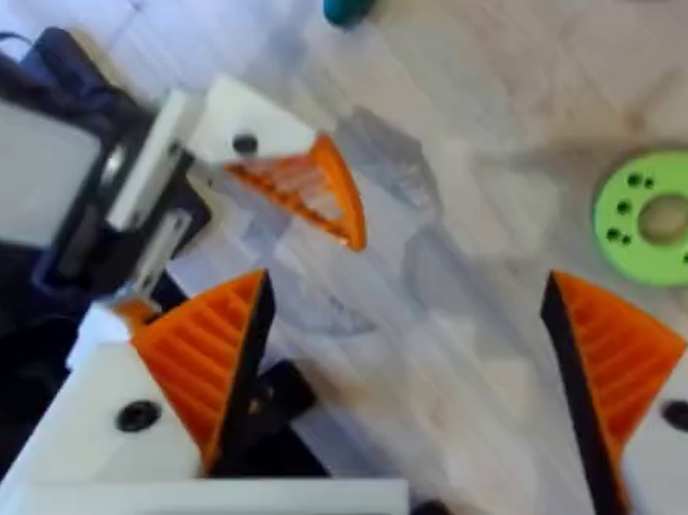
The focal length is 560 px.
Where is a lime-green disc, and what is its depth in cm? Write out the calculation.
Pixel: (661, 174)
Endpoints: (668, 151), (668, 285)
Span in the image = 285 - 151 = 134 px
True span ≈ 8.7 cm
Distance = focal length * true span / span in the image = 560 * 8.7 / 134 = 36.4 cm
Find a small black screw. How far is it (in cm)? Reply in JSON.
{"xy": [684, 415], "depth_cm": 12.2}
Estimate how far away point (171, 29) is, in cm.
43.8
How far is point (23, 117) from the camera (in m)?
0.224
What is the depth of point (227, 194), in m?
0.458
